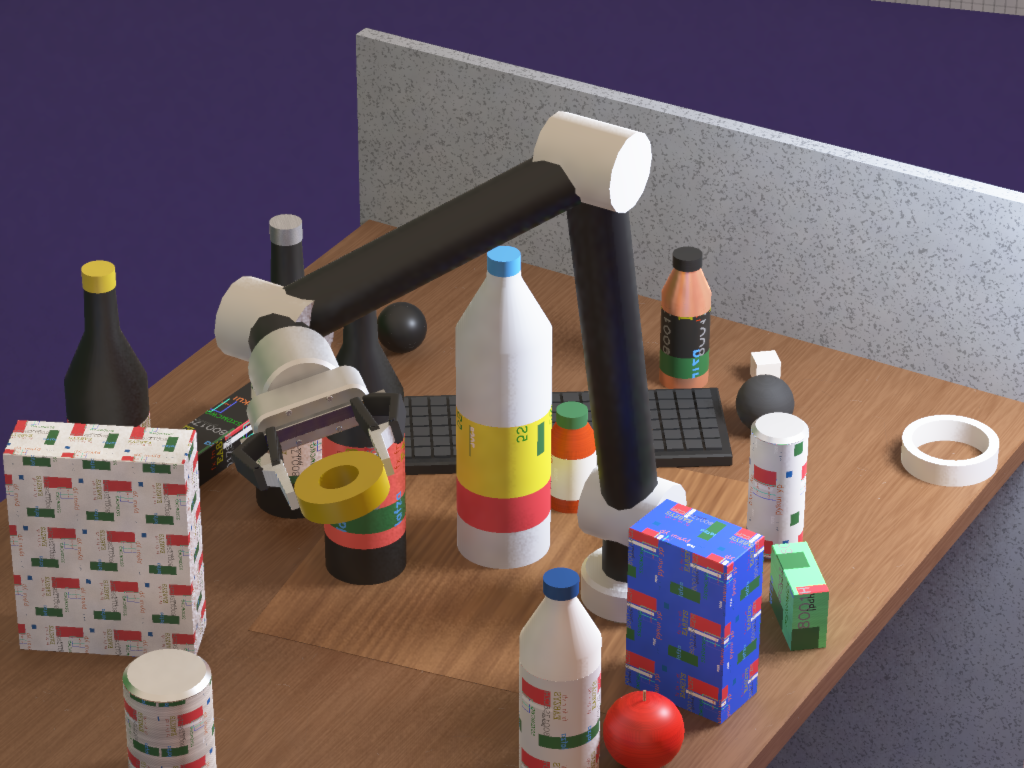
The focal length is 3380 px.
Give the depth of the can located at (x=777, y=479) relative to the camera.
a. 3.1 metres
b. 5.8 metres
c. 10.6 metres
a.
Going by depth from the camera, is the spot at (x=332, y=502) the nearer one relative to the block located at (x=765, y=363)?
a. No
b. Yes
b.
quick check: the spot at (x=205, y=684) or the bottle located at (x=685, y=323) closer to cam?
a. the bottle located at (x=685, y=323)
b. the spot at (x=205, y=684)
b.
If I'm looking through this camera, how far away is the spot at (x=350, y=444)?
a. 1.7 metres
b. 3.1 metres
c. 5.6 metres
d. 0.9 metres
b.
Quick one: depth of the spot at (x=759, y=762)?
a. 1.4 metres
b. 2.9 metres
b.
From where this photo was taken, how far away is the spot at (x=378, y=549)?
a. 2.0 metres
b. 1.3 metres
c. 3.1 metres
c.
What's the straight distance from the spot at (x=378, y=549) over to the block located at (x=765, y=363)? No need to be exact.
0.5 metres.
need distance the can located at (x=777, y=479) to the spot at (x=332, y=502)
a. 1.1 metres
b. 0.7 metres
b.
